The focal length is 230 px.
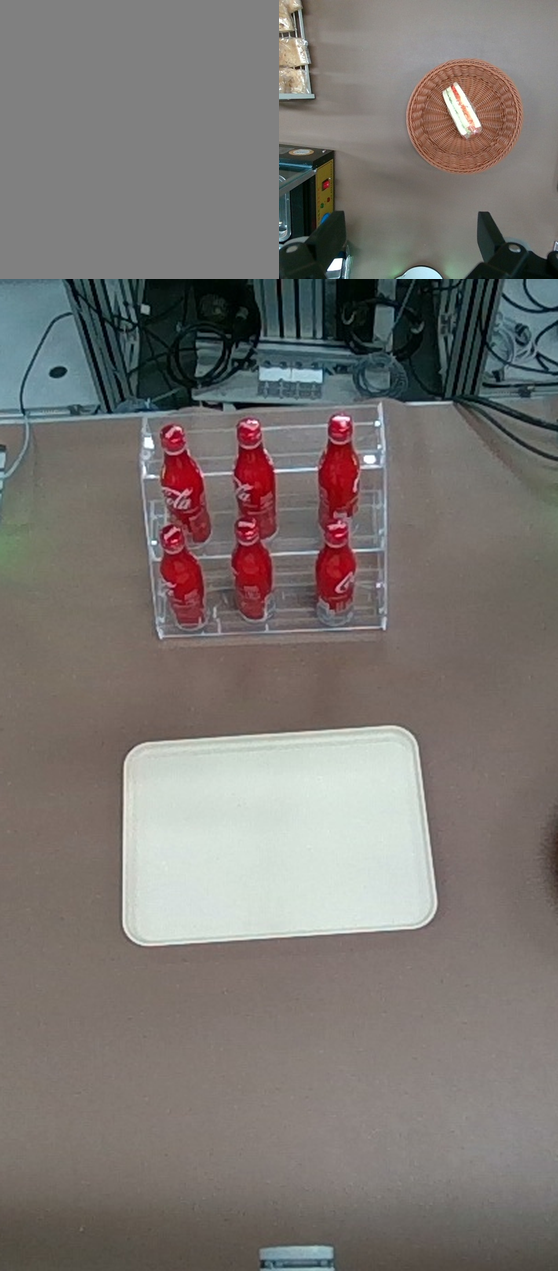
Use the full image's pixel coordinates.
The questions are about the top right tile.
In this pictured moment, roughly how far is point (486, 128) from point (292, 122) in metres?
0.559

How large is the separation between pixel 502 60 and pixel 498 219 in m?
0.459

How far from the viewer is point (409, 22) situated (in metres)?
0.591

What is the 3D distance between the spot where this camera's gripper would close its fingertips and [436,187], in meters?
0.519

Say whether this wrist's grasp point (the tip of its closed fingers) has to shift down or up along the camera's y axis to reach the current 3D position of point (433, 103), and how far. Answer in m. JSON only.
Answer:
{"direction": "up", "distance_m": 0.153}

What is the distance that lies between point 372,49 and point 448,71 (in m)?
0.219

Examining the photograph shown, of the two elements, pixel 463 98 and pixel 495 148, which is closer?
pixel 463 98

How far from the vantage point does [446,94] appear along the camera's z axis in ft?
1.873

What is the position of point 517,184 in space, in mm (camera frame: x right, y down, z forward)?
(289, 134, 643)

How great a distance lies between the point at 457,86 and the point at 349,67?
0.998 feet

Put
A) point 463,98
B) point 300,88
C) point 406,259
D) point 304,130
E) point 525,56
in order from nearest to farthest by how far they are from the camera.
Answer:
1. point 463,98
2. point 525,56
3. point 300,88
4. point 304,130
5. point 406,259

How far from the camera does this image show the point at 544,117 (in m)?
0.597

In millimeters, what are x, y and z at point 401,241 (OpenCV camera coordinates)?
(-52, 329, 720)

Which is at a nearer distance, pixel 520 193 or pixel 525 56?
pixel 525 56

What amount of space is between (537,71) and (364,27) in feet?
1.548

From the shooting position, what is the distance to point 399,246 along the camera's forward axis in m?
0.724

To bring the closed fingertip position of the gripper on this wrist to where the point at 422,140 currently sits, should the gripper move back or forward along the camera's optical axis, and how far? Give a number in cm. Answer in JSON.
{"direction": "forward", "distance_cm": 45.0}

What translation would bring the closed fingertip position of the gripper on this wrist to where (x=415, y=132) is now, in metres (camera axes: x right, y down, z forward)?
(-0.004, -0.074, 0.438)

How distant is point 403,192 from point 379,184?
0.252ft

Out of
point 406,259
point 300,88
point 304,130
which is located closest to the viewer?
point 300,88

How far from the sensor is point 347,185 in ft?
2.302

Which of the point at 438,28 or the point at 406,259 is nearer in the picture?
the point at 438,28

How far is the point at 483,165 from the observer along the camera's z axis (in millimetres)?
590

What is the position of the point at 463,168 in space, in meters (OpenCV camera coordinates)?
(0.120, 0.078, 0.602)

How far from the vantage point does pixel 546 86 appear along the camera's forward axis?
582 mm

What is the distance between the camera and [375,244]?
0.732 metres

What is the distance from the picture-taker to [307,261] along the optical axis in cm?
9.6
